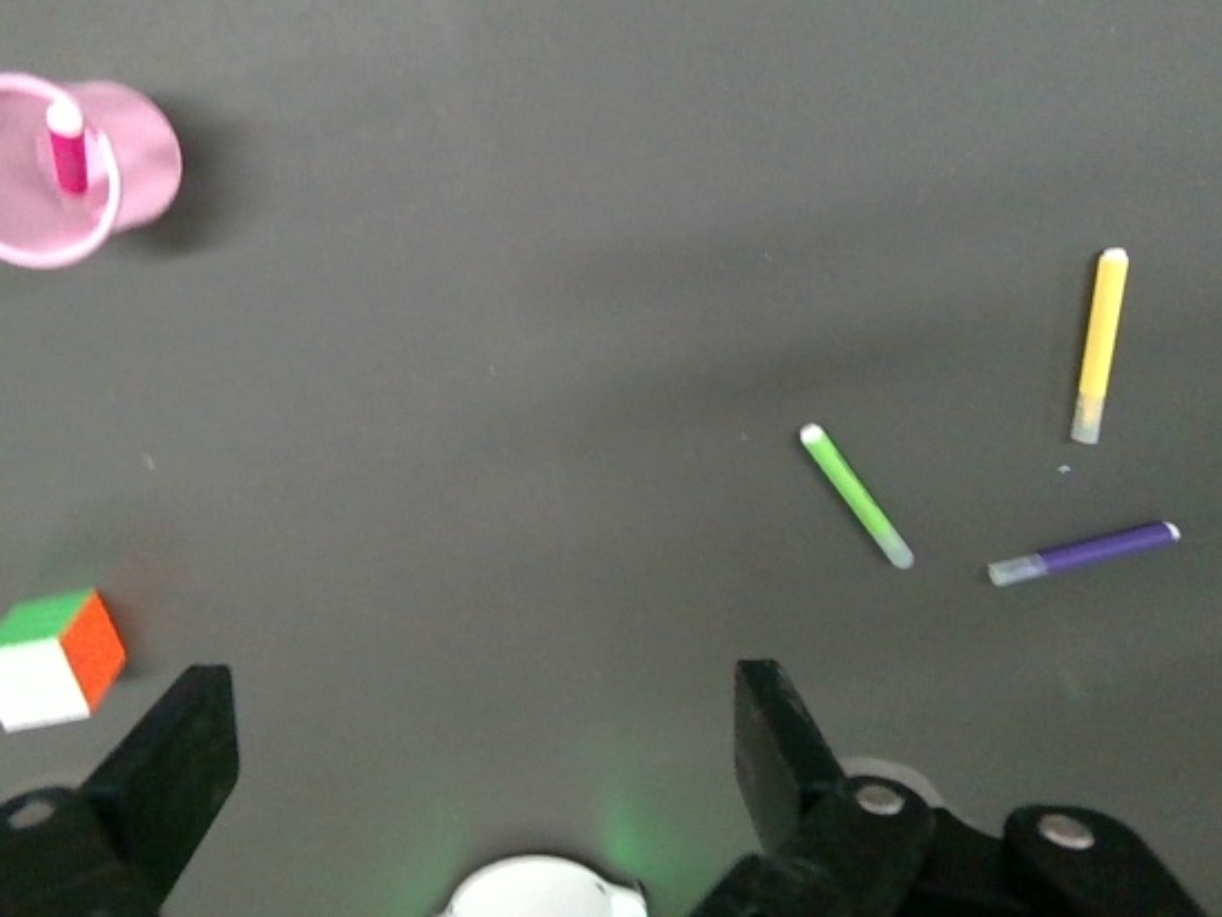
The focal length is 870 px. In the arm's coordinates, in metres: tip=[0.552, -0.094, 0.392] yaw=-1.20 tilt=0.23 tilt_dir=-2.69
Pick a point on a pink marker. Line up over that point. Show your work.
Pink marker: pixel (61, 119)
Spot straight below the gripper: (511, 294)
Gap right in the image ≈ -0.204 m
Gap up in the image ≈ 0.113 m
Image right, in the arm's axes = (cos(yaw), sin(yaw)) = (cos(-1.20), sin(-1.20)) = (0.362, -0.932)
Image up, in the arm's axes = (-sin(yaw), cos(yaw)) = (0.932, 0.362)
Move = gap right × image right + gap up × image up = -0.204 × (0.362, -0.932) + 0.113 × (0.932, 0.362) = (0.031, 0.231) m
New position = tip + move = (0.552, -0.094) + (0.031, 0.231) = (0.583, 0.137) m
Length of the move = √(0.031² + 0.231²) = 0.233 m
Lined up before the move (within 0.02 m)? 0.233 ≥ 0.02, so no
